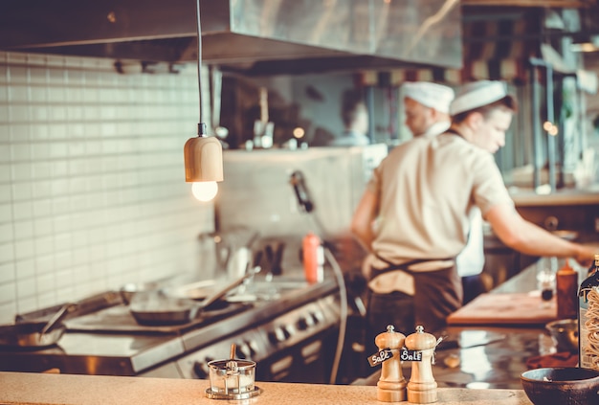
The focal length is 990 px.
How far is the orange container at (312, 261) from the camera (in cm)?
528.9
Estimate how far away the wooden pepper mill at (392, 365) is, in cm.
234.8
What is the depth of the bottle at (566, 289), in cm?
375.8
